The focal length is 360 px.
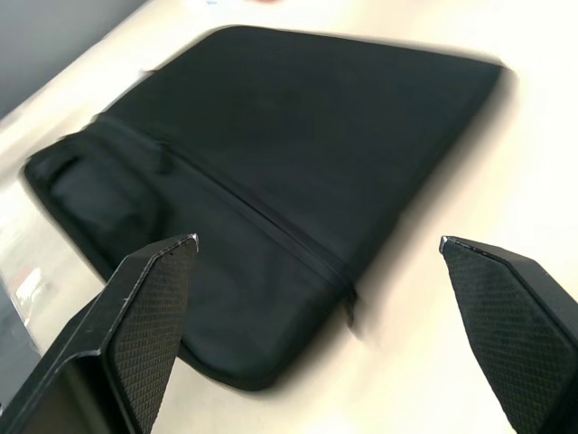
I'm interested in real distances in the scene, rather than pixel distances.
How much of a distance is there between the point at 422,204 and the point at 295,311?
0.11 metres

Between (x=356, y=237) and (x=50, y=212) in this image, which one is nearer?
(x=356, y=237)

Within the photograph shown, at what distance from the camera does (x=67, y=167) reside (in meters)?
0.34

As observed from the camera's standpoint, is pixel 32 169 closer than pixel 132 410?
No

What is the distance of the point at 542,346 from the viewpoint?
0.208 ft

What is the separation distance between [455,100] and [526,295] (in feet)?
0.70

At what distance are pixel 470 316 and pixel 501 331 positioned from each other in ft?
0.04

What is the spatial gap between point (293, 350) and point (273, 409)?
0.03 meters

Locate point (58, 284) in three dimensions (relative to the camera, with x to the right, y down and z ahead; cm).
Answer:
(-20.7, 6.3, 31.6)

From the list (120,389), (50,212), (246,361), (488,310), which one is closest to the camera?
(120,389)

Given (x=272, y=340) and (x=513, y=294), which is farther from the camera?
(x=272, y=340)

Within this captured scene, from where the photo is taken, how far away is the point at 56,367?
0.05m

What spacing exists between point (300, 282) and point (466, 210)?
0.12 m

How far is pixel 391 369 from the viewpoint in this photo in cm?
17.9

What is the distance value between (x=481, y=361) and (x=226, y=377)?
0.14 m

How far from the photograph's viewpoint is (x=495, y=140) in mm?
248

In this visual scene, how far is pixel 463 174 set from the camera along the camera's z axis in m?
0.23

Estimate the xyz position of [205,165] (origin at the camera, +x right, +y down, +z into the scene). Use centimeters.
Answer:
(-6.4, -3.8, 27.3)

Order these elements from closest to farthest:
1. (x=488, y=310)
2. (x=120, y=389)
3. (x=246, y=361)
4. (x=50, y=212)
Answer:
(x=120, y=389) < (x=488, y=310) < (x=246, y=361) < (x=50, y=212)

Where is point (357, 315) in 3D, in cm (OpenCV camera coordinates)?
(3.9, 5.7, 20.2)

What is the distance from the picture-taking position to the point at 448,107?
243 mm

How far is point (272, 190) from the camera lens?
0.23 metres

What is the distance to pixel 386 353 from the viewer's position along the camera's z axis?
0.18 metres
